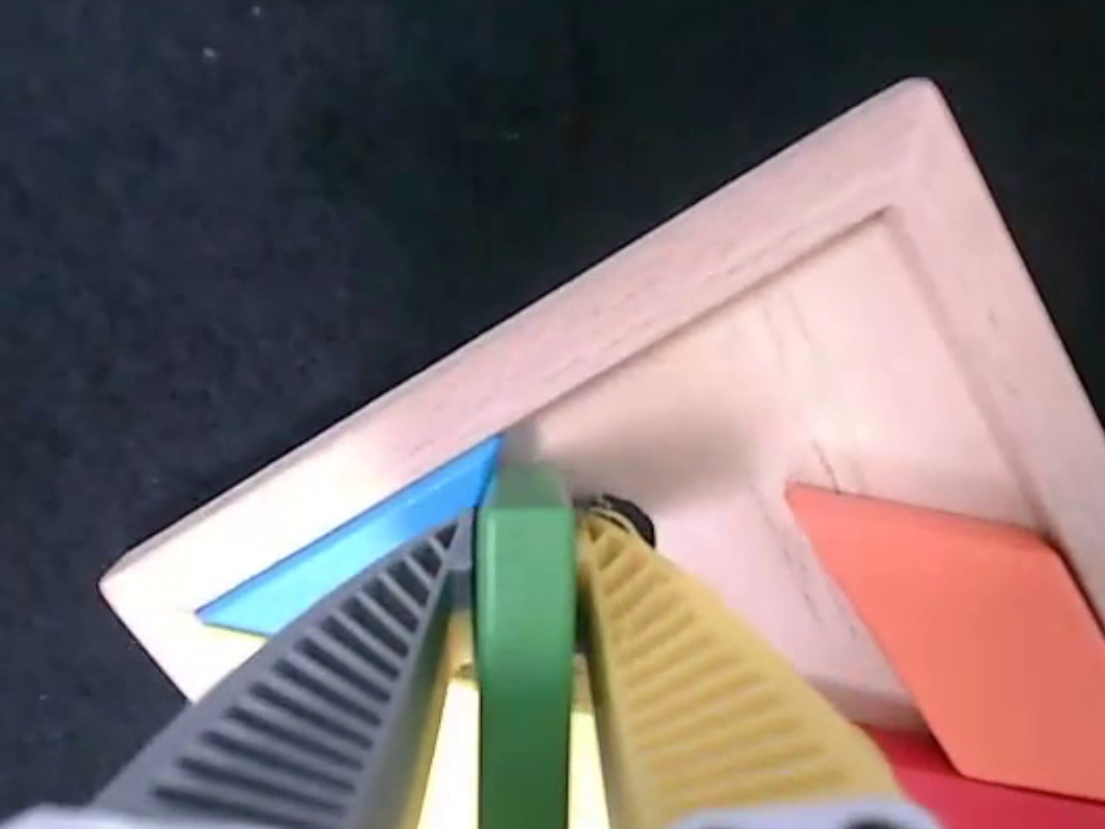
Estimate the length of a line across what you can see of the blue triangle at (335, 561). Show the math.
Physical size ≈ 4.2 cm
Opposite edges: (225, 627), (497, 467)
Apparent size = sqrt((497 - 225)^2 + (627 - 467)^2) = 316 px
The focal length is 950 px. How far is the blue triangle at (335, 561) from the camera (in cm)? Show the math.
Depth = focal length * physical size / apparent size = 950 * 4.2 / 316 = 12.6 cm
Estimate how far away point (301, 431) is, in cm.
12.0
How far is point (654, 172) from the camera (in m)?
0.106
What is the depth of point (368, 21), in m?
0.102
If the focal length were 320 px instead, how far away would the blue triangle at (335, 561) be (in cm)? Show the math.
Depth = focal length * physical size / apparent size = 320 * 4.2 / 316 = 4.3 cm
